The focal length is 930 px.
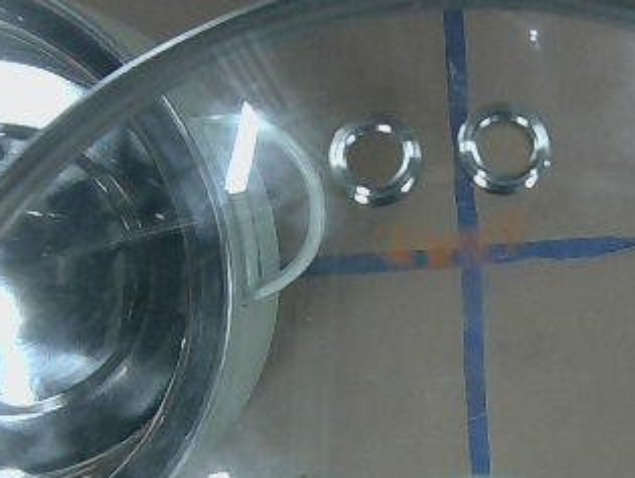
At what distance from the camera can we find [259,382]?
1.570ft

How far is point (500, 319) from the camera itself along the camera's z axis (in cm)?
46.7

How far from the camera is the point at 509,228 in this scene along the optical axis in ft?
1.526

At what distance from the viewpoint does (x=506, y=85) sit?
45.1 centimetres

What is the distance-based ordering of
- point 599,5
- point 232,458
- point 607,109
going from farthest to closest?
point 232,458
point 607,109
point 599,5

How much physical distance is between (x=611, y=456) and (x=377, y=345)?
0.444 ft

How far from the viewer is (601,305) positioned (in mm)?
463

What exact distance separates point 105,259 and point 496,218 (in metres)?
0.190

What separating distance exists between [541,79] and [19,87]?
239 mm

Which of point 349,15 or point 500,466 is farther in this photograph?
point 500,466

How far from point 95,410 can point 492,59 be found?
0.244 m

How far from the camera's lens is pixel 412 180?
1.525ft

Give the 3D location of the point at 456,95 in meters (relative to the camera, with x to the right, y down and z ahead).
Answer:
(0.067, -0.069, 0.454)

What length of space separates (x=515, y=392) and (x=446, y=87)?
157mm

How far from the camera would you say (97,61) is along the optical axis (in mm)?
364

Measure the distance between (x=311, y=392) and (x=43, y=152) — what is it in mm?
309

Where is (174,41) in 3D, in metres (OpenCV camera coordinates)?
(-0.028, -0.039, 0.192)

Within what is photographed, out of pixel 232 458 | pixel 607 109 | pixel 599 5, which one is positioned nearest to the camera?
pixel 599 5

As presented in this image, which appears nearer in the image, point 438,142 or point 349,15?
point 349,15

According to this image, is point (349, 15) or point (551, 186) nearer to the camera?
point (349, 15)

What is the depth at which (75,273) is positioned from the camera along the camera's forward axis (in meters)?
0.405

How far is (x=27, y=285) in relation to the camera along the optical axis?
16.26 inches

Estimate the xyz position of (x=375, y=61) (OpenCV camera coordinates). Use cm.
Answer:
(2.8, -8.4, 44.8)
